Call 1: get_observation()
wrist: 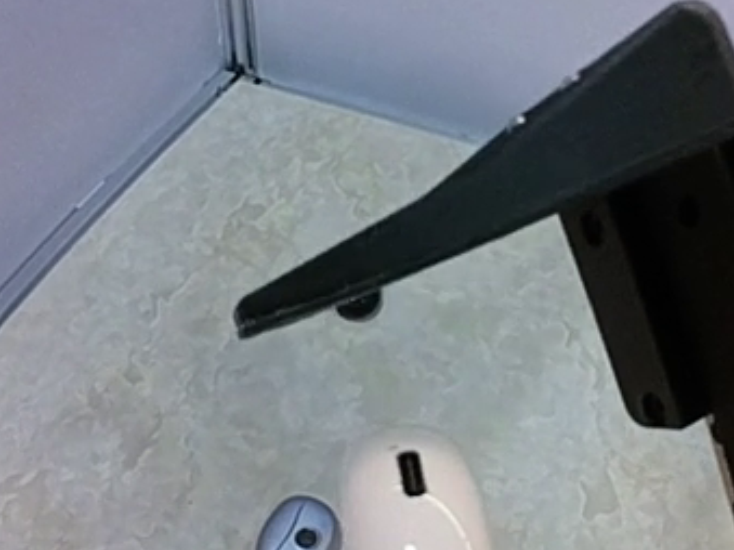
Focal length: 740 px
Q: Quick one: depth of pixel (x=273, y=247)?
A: 662 mm.
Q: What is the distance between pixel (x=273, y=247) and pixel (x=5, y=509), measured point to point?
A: 324 mm.
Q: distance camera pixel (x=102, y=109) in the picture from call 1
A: 698 mm.
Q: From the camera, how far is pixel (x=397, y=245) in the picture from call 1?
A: 100 mm.
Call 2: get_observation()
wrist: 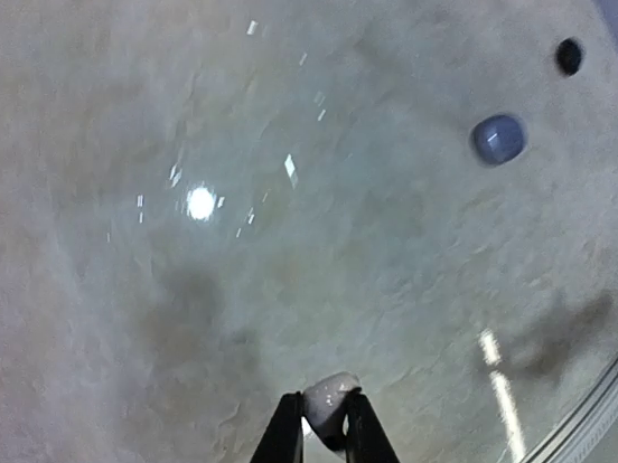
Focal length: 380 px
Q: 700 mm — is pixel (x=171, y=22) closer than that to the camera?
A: Yep.
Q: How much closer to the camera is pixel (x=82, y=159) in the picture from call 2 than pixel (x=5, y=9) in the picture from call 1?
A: 287 mm.
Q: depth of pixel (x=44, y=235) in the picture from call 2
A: 237 mm.
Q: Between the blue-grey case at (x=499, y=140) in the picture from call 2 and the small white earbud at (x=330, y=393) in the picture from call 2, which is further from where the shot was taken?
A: The blue-grey case.
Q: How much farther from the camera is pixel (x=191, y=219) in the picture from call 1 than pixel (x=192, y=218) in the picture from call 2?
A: 414 mm.
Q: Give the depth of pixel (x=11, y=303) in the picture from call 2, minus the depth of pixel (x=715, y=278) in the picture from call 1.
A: 102 mm.
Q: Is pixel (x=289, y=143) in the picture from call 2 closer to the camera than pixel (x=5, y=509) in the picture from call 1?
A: Yep.
